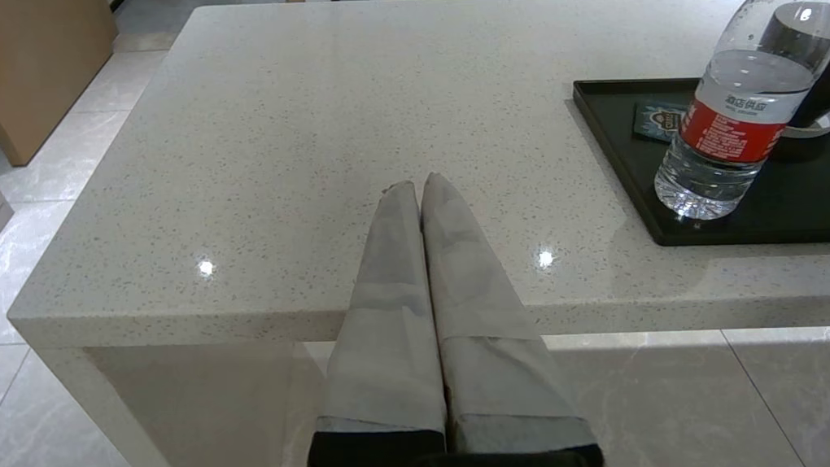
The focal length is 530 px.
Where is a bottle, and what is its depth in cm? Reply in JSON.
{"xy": [776, 45], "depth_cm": 33.2}
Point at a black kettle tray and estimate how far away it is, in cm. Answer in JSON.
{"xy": [812, 202], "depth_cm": 44.2}
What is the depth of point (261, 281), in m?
0.39
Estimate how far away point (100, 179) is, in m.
0.48
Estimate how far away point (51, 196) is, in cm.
184.5
